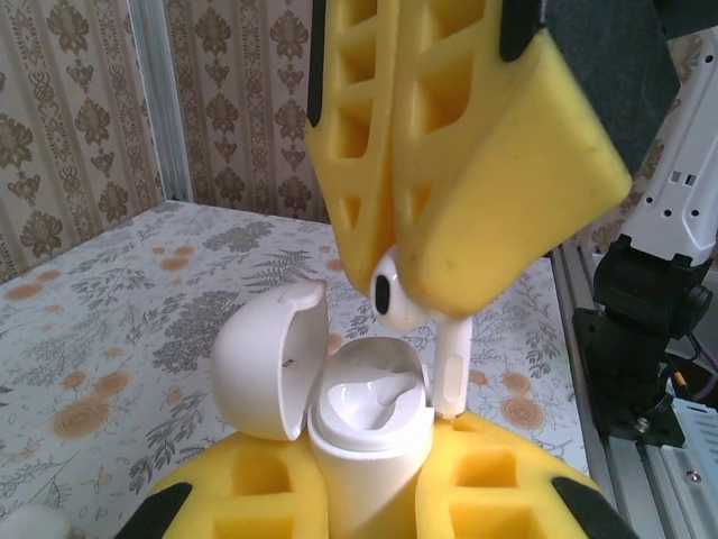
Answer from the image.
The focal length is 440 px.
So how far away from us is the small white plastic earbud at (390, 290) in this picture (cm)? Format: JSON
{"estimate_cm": 6.7}

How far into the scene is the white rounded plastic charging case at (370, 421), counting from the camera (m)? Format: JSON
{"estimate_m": 0.070}

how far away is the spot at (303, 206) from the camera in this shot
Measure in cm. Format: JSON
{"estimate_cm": 84.8}

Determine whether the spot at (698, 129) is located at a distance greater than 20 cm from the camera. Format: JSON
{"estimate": true}

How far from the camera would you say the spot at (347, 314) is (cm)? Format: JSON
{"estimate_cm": 53.6}

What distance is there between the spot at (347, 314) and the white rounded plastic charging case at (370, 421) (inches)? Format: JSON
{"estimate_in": 18.4}

